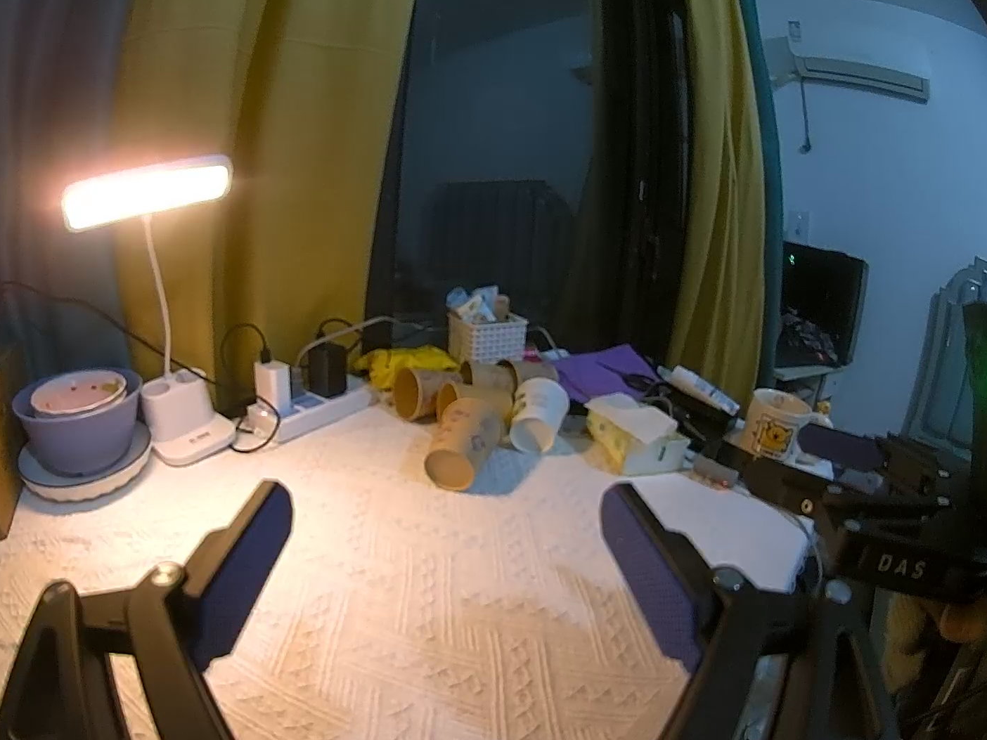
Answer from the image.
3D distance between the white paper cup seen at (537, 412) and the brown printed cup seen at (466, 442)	112 millimetres.
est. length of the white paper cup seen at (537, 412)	97 millimetres.
